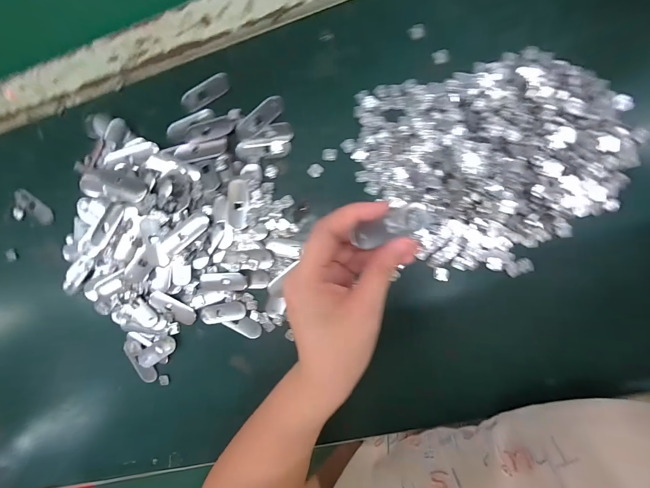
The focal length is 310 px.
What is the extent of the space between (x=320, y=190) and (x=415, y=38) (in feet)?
0.503

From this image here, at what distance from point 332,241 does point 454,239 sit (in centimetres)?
14.2

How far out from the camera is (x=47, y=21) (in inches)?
25.68

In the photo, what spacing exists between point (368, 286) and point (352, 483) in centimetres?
19.8

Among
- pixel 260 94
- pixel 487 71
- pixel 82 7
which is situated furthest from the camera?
pixel 82 7

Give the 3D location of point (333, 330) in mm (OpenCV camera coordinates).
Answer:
(5, 54, 190)

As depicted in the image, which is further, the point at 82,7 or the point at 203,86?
the point at 82,7

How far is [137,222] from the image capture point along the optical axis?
0.297 metres

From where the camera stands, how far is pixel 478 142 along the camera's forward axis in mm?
261

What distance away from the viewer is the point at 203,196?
0.302 metres

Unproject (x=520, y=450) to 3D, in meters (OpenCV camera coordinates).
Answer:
(0.141, 0.148, 0.218)

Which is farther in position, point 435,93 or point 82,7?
point 82,7

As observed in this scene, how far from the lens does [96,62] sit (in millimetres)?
307

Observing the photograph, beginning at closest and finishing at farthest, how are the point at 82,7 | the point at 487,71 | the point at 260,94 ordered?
1. the point at 487,71
2. the point at 260,94
3. the point at 82,7

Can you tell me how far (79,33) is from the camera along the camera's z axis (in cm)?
70.5

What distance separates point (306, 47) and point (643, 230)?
0.382 metres

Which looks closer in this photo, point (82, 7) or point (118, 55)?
point (118, 55)

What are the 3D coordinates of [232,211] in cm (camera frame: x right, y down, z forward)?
(-8.9, -3.0, 29.7)

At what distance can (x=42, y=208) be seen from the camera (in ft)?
1.085

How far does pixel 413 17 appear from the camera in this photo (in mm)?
273

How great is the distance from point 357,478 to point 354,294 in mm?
194

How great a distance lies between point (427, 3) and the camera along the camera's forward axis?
0.268 meters

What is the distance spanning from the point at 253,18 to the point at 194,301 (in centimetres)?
27.3
